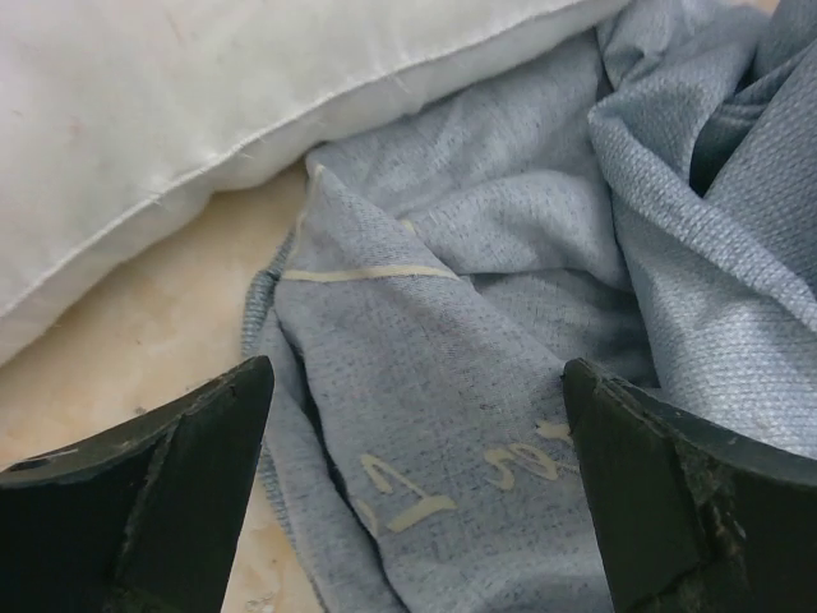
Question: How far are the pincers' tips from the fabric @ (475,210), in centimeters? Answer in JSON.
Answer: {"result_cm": 7.8}

